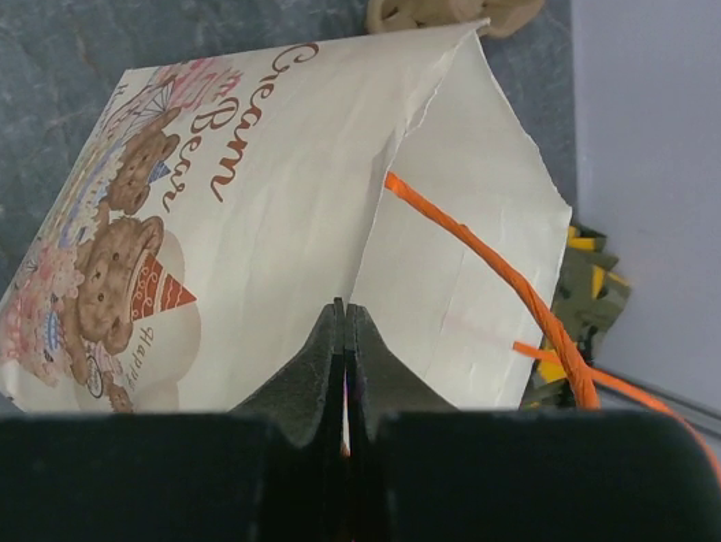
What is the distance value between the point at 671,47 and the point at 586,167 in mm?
167

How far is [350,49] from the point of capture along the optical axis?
0.654 ft

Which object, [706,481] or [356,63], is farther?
[356,63]

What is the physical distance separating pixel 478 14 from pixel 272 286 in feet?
1.371

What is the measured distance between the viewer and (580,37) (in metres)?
0.633

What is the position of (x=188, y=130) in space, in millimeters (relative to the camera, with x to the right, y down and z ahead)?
(-74, -60, 225)

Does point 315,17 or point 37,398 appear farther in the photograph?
point 315,17

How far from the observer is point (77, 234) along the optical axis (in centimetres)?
24.7

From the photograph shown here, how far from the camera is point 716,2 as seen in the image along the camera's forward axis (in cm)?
51.2

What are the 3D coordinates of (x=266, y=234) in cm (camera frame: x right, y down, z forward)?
(-3.2, -1.2, 17.8)

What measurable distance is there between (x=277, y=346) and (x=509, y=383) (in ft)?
0.558

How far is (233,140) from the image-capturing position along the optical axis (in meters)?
0.203

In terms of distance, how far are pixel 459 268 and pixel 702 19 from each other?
452 mm

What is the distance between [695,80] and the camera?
21.56 inches

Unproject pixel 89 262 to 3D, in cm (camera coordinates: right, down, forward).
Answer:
(-11.8, -0.4, 23.0)

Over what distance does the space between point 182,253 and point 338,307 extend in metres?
0.075

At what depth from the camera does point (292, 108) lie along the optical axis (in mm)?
194

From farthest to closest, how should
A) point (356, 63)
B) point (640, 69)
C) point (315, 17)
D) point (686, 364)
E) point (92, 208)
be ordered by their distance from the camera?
point (686, 364) > point (640, 69) > point (315, 17) > point (92, 208) > point (356, 63)

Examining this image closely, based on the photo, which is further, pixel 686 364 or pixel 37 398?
pixel 686 364

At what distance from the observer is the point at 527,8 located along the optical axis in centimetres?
51.7

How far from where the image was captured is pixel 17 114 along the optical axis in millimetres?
350

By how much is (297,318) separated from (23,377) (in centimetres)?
18.5

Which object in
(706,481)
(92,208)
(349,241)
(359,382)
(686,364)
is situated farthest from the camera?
(686,364)
